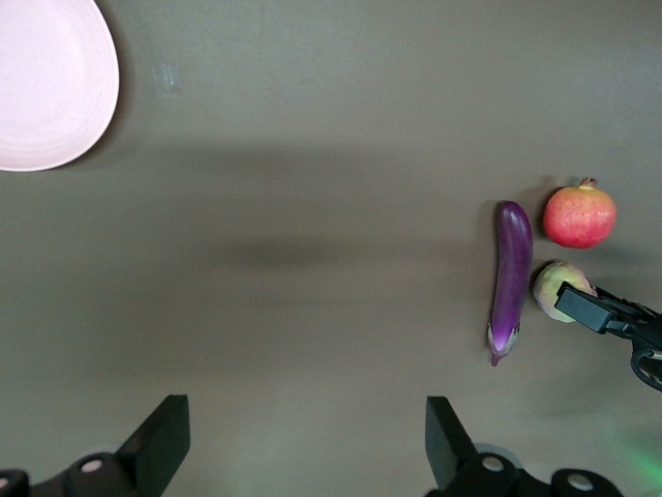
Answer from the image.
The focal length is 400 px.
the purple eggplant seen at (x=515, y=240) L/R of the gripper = Right
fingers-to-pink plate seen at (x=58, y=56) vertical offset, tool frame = Up 224 millimeters
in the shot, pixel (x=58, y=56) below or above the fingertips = Above
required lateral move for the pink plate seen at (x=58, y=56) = Left
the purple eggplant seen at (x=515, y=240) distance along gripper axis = 334 millimeters
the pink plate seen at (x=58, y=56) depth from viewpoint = 364 millimeters
